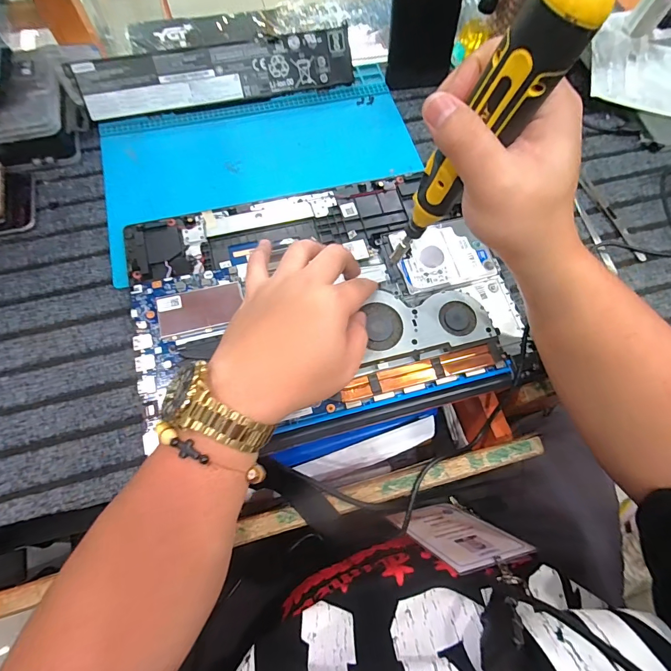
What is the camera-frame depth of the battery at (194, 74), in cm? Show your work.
Opposite edges: (81, 93), (350, 56)
True size across the line of sight ≈ 31.0 cm
Size in the image = √((350 − 81)² + (93 − 56)²) = 272 px
Focal length ≈ 390 px
Depth = focal length × true size / size in the image = 390 × 31.0 / 272 = 44.4 cm
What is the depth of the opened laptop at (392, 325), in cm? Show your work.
Opposite edges: (138, 379), (514, 305)
True size across the line of sight ≈ 36.5 cm
Size in the image = √((514 − 138)² + (379 − 305)²) = 383 px
Depth = focal length × true size / size in the image = 390 × 36.5 / 383 = 37.2 cm
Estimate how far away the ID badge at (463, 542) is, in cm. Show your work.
Opposite edges: (413, 511), (512, 561)
True size across the line of sight ≈ 11.7 cm
Size in the image = √((512 − 413)² + (561 − 511)²) = 111 px
Depth = focal length × true size / size in the image = 390 × 11.7 / 111 = 41.1 cm
